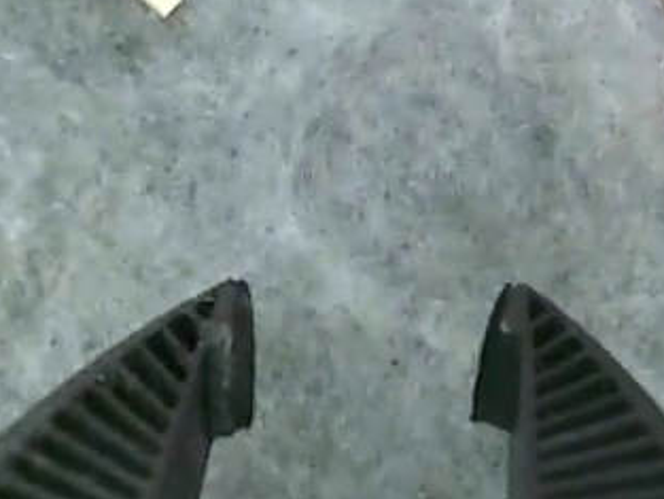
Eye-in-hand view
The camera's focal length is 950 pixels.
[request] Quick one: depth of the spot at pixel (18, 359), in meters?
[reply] Depth: 0.144 m.
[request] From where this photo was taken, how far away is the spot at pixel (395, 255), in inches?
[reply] It's 6.5 in away.
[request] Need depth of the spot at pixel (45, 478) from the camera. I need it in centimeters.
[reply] 9.5 cm from the camera.
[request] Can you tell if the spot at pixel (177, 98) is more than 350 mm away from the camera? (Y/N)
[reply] N
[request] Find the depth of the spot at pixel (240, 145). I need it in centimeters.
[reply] 16.0 cm or so.
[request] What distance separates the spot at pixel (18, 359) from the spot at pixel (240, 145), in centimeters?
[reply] roughly 4.8 cm
